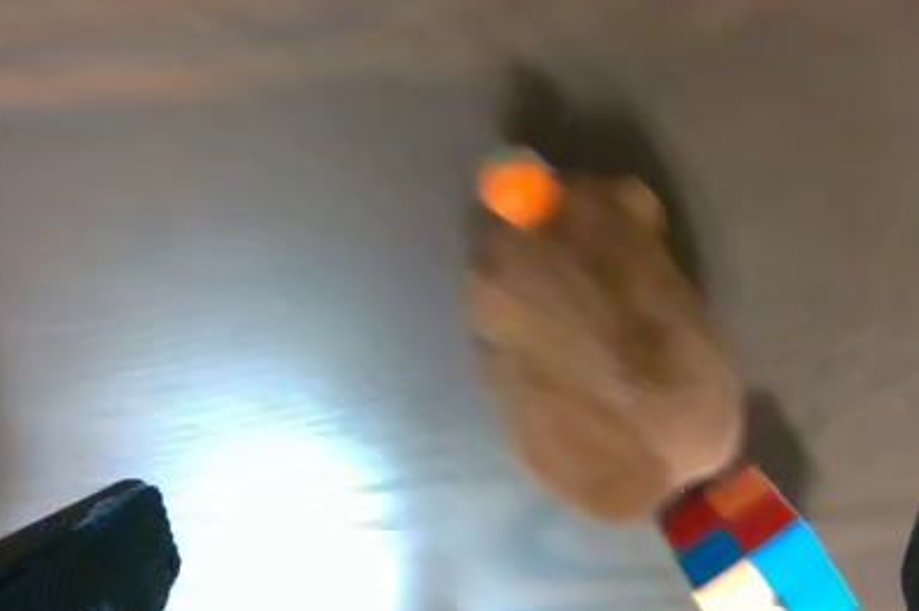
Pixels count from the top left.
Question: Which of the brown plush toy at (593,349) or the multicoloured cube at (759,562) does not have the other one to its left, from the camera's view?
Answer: The brown plush toy.

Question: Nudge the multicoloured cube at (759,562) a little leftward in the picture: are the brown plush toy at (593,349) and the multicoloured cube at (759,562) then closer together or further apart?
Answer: Closer together.

